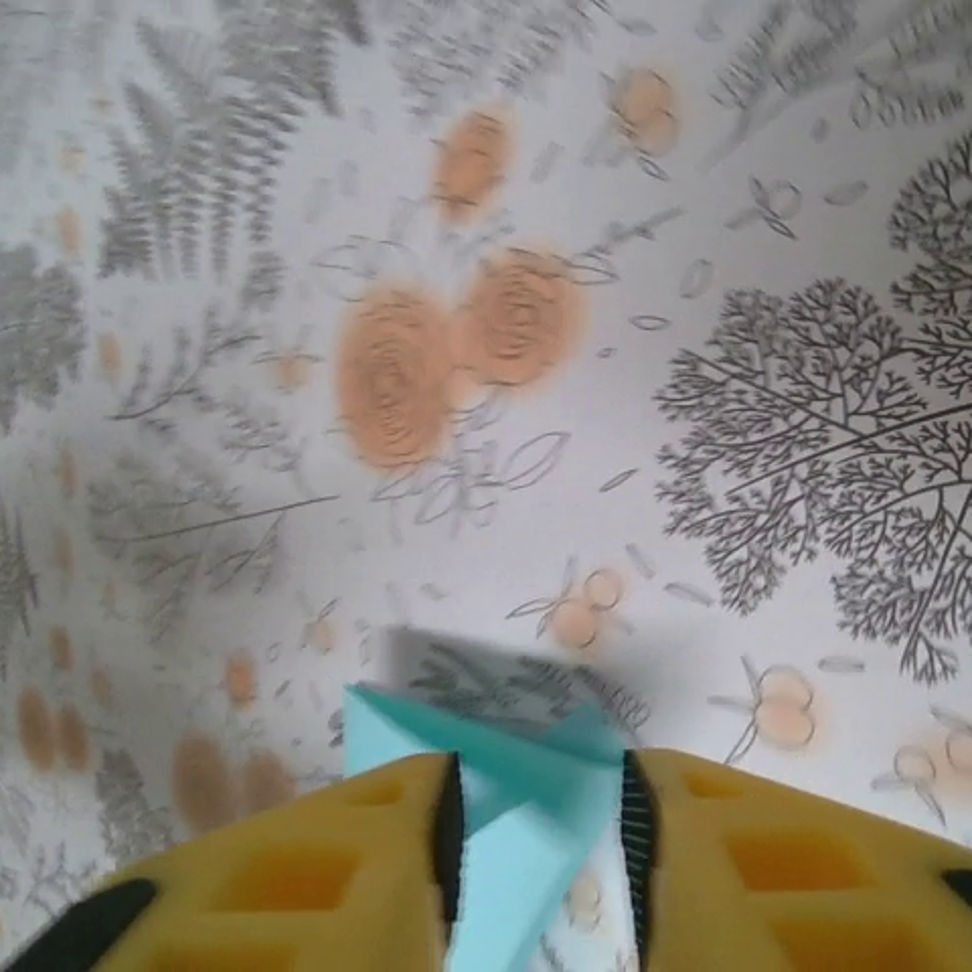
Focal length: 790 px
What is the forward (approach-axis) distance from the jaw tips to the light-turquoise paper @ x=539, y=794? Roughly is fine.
~5 centimetres
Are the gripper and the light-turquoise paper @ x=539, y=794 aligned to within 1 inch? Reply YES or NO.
NO
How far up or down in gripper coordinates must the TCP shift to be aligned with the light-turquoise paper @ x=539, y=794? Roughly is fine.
5 centimetres down
